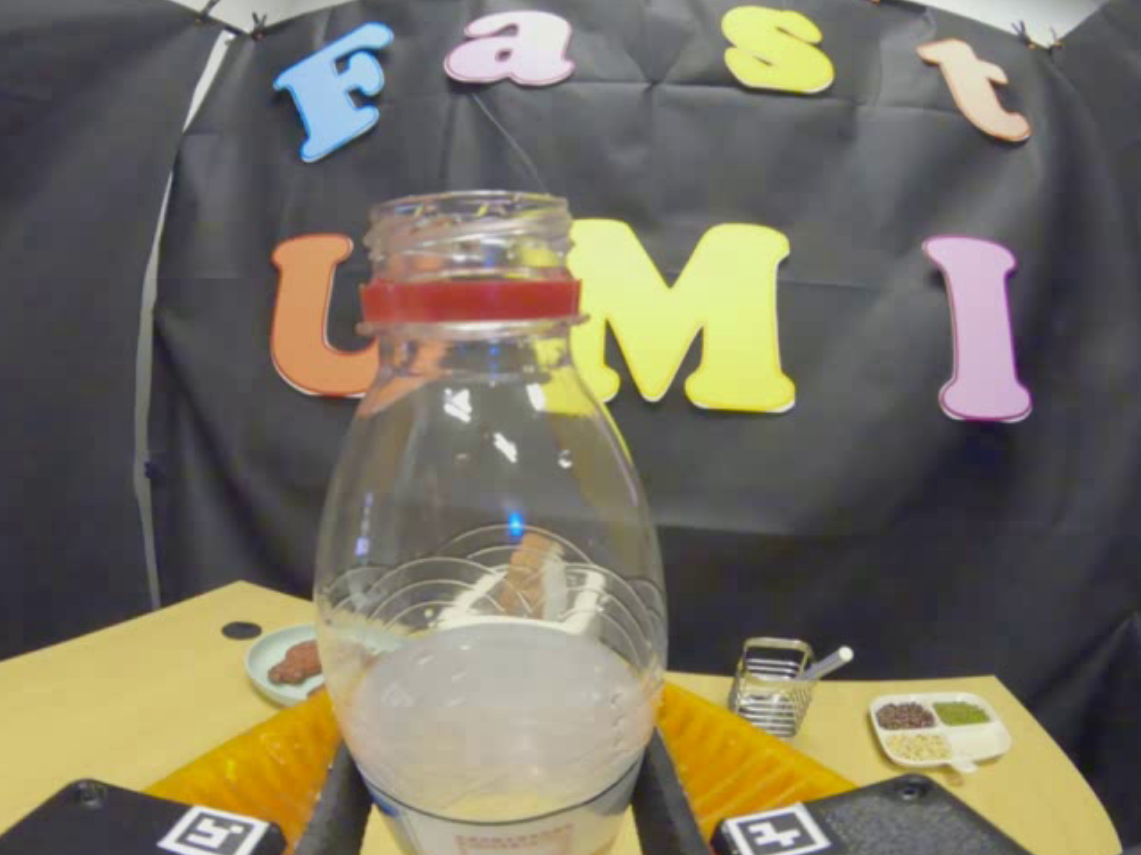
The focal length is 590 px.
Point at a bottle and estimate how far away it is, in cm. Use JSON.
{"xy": [491, 620], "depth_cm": 8.3}
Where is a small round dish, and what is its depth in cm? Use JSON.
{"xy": [270, 647], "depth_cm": 62.5}
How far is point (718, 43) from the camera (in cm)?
69.6
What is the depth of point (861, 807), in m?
0.06
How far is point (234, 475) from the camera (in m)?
0.97
